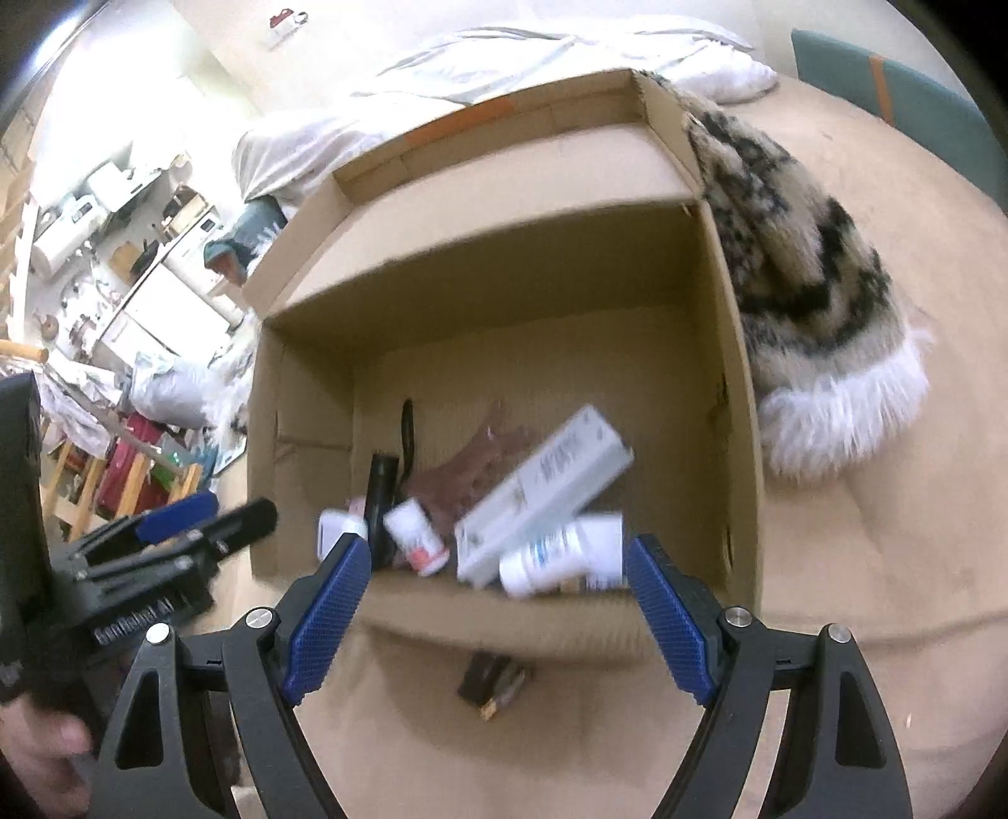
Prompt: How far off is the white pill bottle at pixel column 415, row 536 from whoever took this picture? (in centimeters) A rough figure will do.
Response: About 24 cm.

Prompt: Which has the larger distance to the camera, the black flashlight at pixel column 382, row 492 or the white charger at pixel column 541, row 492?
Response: That's the black flashlight.

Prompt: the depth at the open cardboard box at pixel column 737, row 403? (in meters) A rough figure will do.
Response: Somewhere near 0.13 m.

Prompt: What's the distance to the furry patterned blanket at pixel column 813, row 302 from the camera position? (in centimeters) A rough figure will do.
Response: Its depth is about 18 cm.

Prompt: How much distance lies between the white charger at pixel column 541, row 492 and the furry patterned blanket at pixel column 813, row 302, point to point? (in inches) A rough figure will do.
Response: I'd say 9 in.

